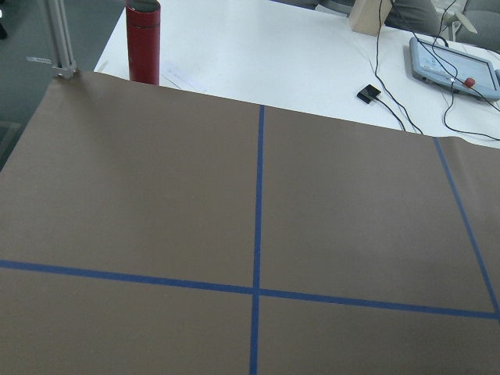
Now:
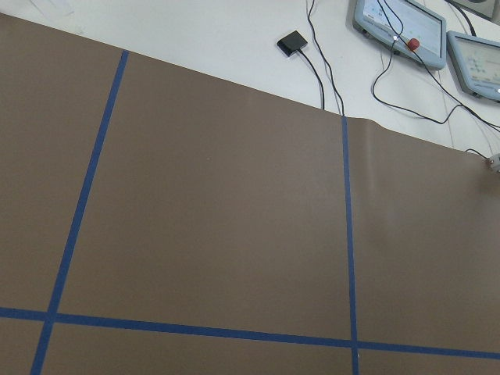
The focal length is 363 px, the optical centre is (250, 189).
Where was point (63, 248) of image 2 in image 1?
[253, 241]
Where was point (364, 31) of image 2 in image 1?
[424, 78]
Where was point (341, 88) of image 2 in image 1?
[417, 123]
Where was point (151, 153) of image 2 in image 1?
[297, 172]
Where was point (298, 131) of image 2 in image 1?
[402, 150]
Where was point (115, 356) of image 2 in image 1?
[309, 321]
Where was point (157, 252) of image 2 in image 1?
[320, 243]
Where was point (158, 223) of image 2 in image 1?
[315, 222]
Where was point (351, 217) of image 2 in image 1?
[465, 213]
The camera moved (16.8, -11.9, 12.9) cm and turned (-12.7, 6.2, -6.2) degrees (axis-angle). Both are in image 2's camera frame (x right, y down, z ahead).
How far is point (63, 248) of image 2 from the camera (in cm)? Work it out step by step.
Match in image 1: (253, 241)
Lens distortion: small
Without the rotation = (253, 241) rotated by (12.7, -6.2, 6.2) degrees = (212, 158)
Shift in x = 212 - 63 = 149 px
Pixels from centre = 212 - 250 = -38 px
Depth = (focal length * move right - pixels from centre * move ahead) / shift = (363 * 16.8 - (-38) * 12.9) / 149 = (6098.4 - (-490.2)) / 149 = 6588.6 / 149 = 44.2 cm
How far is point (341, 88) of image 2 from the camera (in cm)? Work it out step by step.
Match in image 1: (417, 123)
Lens distortion: small
Without the rotation = (417, 123) rotated by (12.7, -6.2, 6.2) degrees = (390, 57)
Shift in x = 390 - 341 = 49 px
Pixels from centre = 390 - 250 = 140 px
Depth = (focal length * move right - pixels from centre * move ahead) / shift = (363 * 16.8 - 140 * 12.9) / 49 = (6098.4 - 1806) / 49 = 4292.4 / 49 = 87.6 cm
